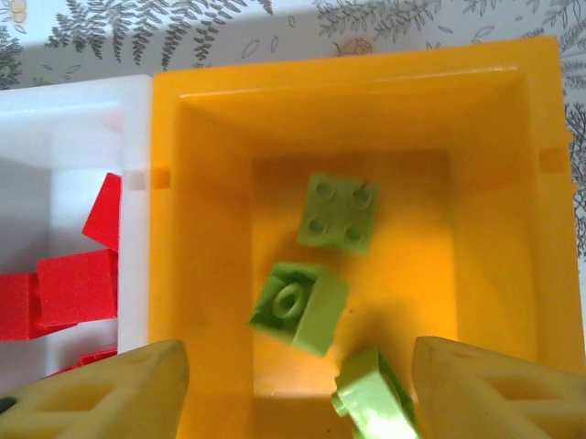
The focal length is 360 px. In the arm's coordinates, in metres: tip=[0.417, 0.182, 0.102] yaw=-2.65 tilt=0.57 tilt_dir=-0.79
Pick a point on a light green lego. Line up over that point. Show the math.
Light green lego: at (298, 310)
Spot straight below the gripper: (313, 333)
Error right in the picture ≈ -0.006 m
Error up in the picture ≈ 0.006 m
Picture right, in the arm's axes = (cos(yaw), sin(yaw)) = (cos(-2.65), sin(-2.65)) = (-0.882, -0.472)
Picture up, in the arm's axes = (-sin(yaw), cos(yaw)) = (0.472, -0.882)
Move = error right × picture right + error up × picture up = -0.006 × (-0.882, -0.472) + 0.006 × (0.472, -0.882) = (0.008, -0.002) m
New position = tip + move = (0.417, 0.182) + (0.008, -0.002) = (0.425, 0.180) m
Length of the move = √(0.008² + (-0.002)²) = 0.008 m
Lined up before moving (within 0.02 m)? 0.008 < 0.02, so yes
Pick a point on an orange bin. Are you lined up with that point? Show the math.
Orange bin: at (459, 133)
Spot straight below the gripper: (313, 333)
Error right in the picture ≈ 0.056 m
Error up in the picture ≈ 0.073 m
Picture right, in the arm's axes = (cos(yaw), sin(yaw)) = (cos(-2.65), sin(-2.65)) = (-0.882, -0.472)
Picture up, in the arm's axes = (-sin(yaw), cos(yaw)) = (0.472, -0.882)
Move = error right × picture right + error up × picture up = 0.056 × (-0.882, -0.472) + 0.073 × (0.472, -0.882) = (-0.015, -0.091) m
New position = tip + move = (0.417, 0.182) + (-0.015, -0.091) = (0.402, 0.091) m
Length of the move = √((-0.015)² + (-0.091)²) = 0.092 m
Lined up (within 0.02 m)? 0.092 ≥ 0.02, so no
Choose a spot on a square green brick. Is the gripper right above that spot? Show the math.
Square green brick: at (341, 205)
Spot straight below the gripper: (313, 333)
Error right in the picture ≈ 0.008 m
Error up in the picture ≈ 0.048 m
Picture right, in the arm's axes = (cos(yaw), sin(yaw)) = (cos(-2.65), sin(-2.65)) = (-0.882, -0.472)
Picture up, in the arm's axes = (-sin(yaw), cos(yaw)) = (0.472, -0.882)
Move = error right × picture right + error up × picture up = 0.008 × (-0.882, -0.472) + 0.048 × (0.472, -0.882) = (0.016, -0.046) m
New position = tip + move = (0.417, 0.182) + (0.016, -0.046) = (0.433, 0.136) m
Length of the move = √(0.016² + (-0.046)²) = 0.049 m
Lined up (within 0.02 m)? 0.049 ≥ 0.02, so no
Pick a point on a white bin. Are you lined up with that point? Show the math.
White bin: at (68, 134)
Spot straight below the gripper: (313, 333)
Error right in the picture ≈ -0.095 m
Error up in the picture ≈ 0.073 m
Picture right, in the arm's axes = (cos(yaw), sin(yaw)) = (cos(-2.65), sin(-2.65)) = (-0.882, -0.472)
Picture up, in the arm's axes = (-sin(yaw), cos(yaw)) = (0.472, -0.882)
Move = error right × picture right + error up × picture up = -0.095 × (-0.882, -0.472) + 0.073 × (0.472, -0.882) = (0.118, -0.020) m
New position = tip + move = (0.417, 0.182) + (0.118, -0.020) = (0.535, 0.162) m
Length of the move = √(0.118² + (-0.020)²) = 0.120 m
Lined up (within 0.02 m)? 0.120 ≥ 0.02, so no
